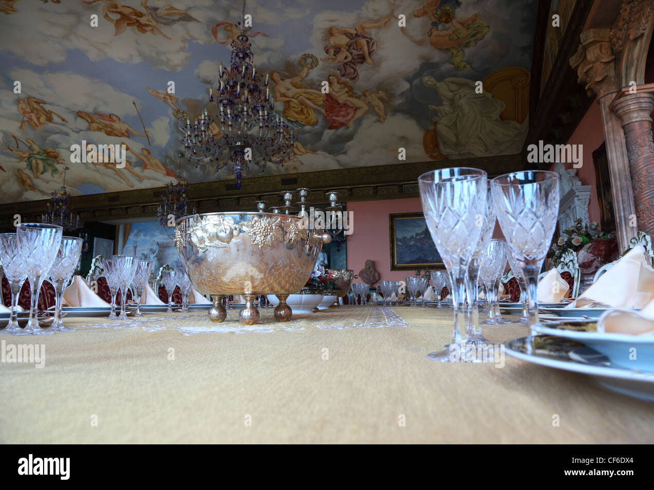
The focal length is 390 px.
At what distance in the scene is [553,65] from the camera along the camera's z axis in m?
4.90

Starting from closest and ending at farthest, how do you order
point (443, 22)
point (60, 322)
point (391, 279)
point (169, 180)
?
point (60, 322) < point (443, 22) < point (391, 279) < point (169, 180)

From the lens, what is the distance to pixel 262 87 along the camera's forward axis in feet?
24.6

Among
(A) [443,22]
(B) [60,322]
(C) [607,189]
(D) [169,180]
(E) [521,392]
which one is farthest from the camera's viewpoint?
(D) [169,180]

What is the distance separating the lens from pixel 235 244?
974 millimetres

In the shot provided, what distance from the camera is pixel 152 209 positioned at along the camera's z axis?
31.8 ft

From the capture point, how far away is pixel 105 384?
34 centimetres

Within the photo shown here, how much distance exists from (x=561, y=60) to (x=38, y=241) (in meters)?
5.31

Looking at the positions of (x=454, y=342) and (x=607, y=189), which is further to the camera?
(x=607, y=189)

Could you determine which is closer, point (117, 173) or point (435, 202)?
point (435, 202)

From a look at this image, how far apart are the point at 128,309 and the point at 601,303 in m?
1.80

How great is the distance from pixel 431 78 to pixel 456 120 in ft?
3.10

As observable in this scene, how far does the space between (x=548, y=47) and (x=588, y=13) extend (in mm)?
2317

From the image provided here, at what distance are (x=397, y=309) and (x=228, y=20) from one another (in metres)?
6.26

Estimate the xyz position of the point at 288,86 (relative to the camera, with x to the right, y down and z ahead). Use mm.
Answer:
(-767, -3101, 7548)

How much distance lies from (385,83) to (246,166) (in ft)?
11.8

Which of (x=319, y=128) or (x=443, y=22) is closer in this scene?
(x=443, y=22)

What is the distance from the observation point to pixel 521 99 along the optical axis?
6.86 meters

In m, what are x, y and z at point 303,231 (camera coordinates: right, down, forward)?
(-0.07, -0.04, 1.09)

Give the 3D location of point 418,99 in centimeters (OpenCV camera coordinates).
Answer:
(174, -275, 730)

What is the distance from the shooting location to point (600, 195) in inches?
160

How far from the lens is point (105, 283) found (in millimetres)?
2559

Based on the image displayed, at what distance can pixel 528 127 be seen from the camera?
23.0ft
